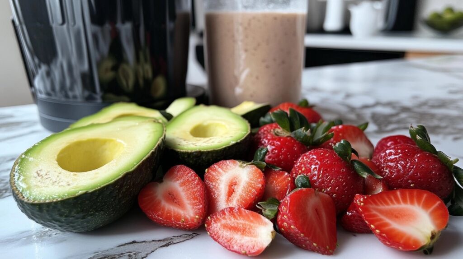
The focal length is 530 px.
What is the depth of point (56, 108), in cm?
48.2
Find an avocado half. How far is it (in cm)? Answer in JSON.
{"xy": [87, 173], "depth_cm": 30.0}
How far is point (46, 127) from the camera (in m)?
0.503
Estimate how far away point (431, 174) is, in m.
0.321
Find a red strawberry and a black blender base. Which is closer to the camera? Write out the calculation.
Red strawberry: at (405, 218), depth ≈ 29.3 cm
Black blender base: at (80, 110), depth ≈ 47.4 cm
Compare the depths: 29.3 < 47.4
Answer: red strawberry
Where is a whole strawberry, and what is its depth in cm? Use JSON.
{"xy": [417, 165], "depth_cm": 32.4}
